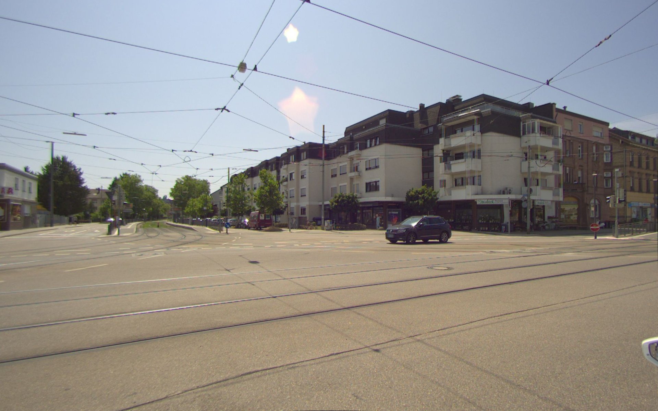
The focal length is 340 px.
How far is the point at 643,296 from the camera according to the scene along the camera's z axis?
5.97 metres

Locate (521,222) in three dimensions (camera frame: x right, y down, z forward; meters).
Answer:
(21.17, 1.50, 37.53)

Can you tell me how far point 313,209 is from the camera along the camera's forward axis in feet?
170

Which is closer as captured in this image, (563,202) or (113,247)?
(113,247)

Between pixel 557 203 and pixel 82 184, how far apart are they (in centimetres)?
9408

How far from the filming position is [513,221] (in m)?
36.5

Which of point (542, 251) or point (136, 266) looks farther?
point (542, 251)

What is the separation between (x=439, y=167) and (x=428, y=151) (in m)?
4.68

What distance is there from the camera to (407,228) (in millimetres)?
20058

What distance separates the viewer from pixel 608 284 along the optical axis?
709cm

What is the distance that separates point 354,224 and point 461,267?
30702mm

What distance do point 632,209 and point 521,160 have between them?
3265 cm

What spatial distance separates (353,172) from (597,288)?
38994mm

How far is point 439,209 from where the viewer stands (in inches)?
1616

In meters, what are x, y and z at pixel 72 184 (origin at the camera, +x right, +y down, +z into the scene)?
(-58.73, -5.17, 76.50)

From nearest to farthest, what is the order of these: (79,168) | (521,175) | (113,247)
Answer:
(113,247)
(521,175)
(79,168)

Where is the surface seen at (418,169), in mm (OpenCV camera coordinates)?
(11325, -4771, 43902)

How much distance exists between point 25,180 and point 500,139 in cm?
5856

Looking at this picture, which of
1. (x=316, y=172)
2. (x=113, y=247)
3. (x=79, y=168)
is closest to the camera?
(x=113, y=247)

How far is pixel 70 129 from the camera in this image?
2887cm

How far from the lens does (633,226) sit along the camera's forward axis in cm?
3003

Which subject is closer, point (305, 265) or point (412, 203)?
point (305, 265)

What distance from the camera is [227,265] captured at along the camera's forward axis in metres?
9.66
